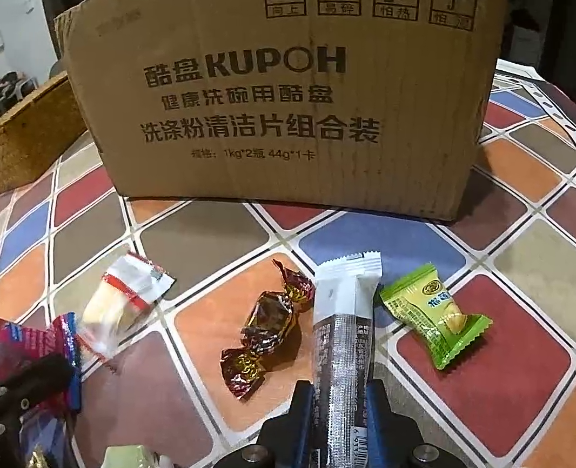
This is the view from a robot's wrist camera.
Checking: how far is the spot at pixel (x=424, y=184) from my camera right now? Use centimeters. I'd say 15.9 cm.
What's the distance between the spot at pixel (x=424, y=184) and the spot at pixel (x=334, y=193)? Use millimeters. They're about 49 mm apart.
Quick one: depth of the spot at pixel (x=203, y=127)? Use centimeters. 17.0 cm, roughly.
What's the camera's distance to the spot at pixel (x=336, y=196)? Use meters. Roughly 0.183 m from the viewpoint.
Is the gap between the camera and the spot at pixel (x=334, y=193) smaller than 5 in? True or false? false
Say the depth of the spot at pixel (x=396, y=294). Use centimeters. Its depth is about 14.0 cm.
